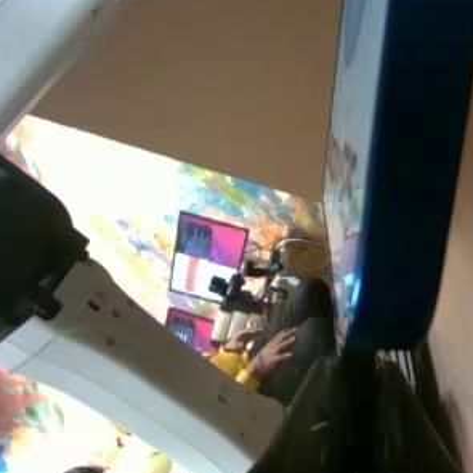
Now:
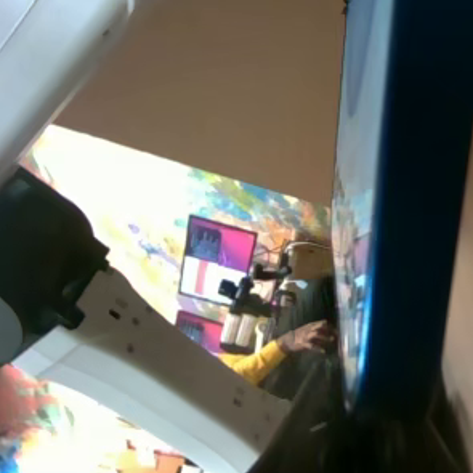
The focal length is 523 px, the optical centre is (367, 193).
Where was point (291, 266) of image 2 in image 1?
[282, 263]
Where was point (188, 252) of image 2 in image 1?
[178, 249]
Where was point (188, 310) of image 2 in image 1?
[178, 307]
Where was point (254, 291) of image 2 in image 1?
[245, 287]
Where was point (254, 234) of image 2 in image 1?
[245, 231]
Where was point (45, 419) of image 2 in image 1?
[34, 417]
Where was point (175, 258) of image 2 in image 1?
[166, 255]
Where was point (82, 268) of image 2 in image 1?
[61, 258]
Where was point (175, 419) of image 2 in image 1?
[156, 421]
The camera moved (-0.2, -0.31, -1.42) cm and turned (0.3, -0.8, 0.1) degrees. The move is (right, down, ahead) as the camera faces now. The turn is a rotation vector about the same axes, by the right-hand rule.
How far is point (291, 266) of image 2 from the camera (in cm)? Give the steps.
Same point in image 1: (282, 263)
Lens distortion: small
Corrected for the turn = (282, 263) rotated by (-0.3, 0.8, -0.1) degrees = (290, 266)
Parallax in x = 290 - 291 = -1 px, too small to triangulate
Estimated depth ≈ 267.9 cm
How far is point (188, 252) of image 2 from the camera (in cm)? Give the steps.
Same point in image 1: (178, 249)
Lens distortion: small
Corrected for the turn = (178, 249) rotated by (-0.3, 0.8, -0.1) degrees = (186, 252)
Parallax in x = 186 - 188 = -2 px, too small to triangulate
Estimated depth ≈ 299.8 cm
